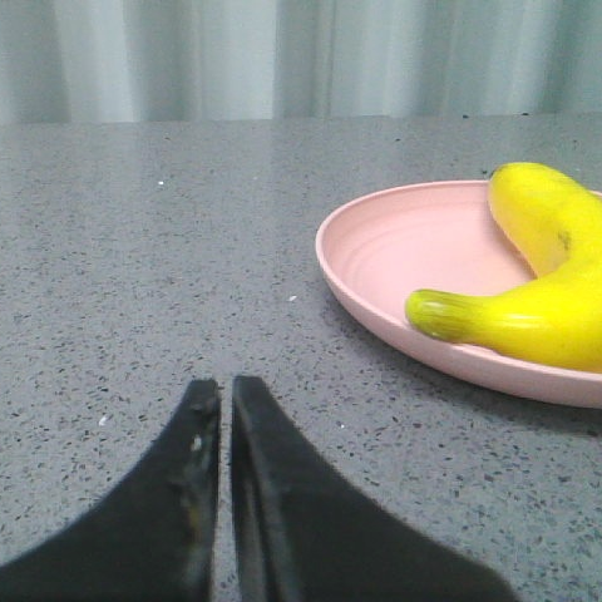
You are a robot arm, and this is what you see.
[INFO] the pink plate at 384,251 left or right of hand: right
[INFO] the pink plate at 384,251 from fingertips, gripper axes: 9 cm to the right, 3 cm down, 22 cm forward
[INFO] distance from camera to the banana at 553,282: 23 cm
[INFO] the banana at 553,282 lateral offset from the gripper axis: 12 cm to the right
